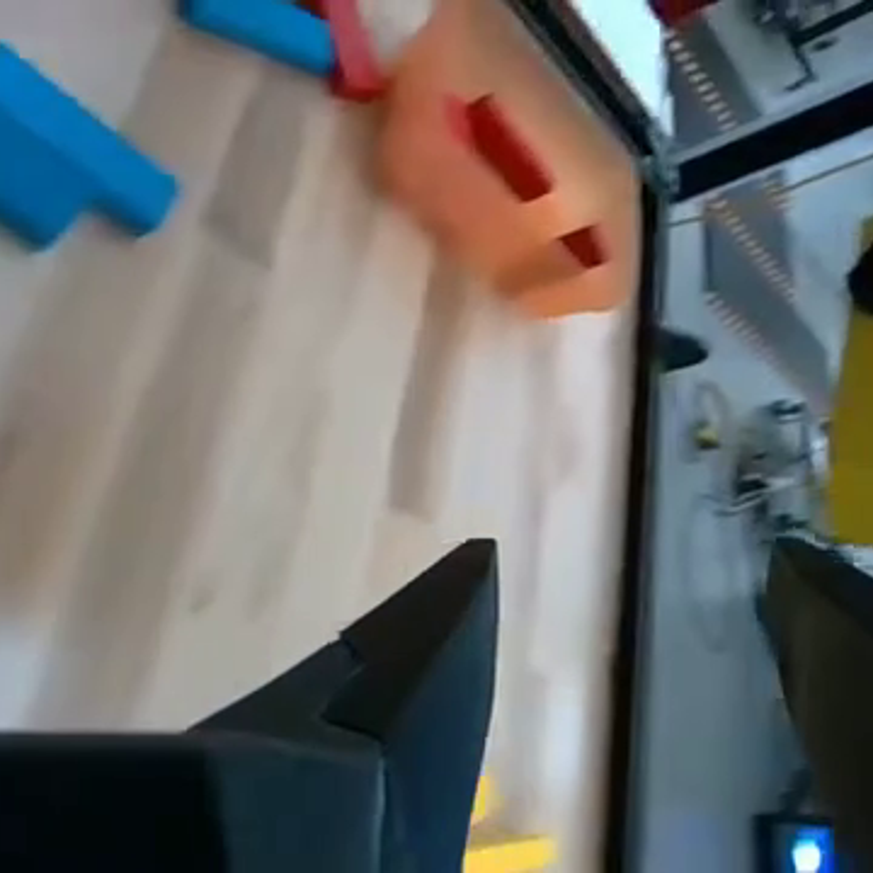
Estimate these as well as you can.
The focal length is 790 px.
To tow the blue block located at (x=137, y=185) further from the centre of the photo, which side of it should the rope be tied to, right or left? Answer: left
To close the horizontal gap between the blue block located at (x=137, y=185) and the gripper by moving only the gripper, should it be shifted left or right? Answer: left
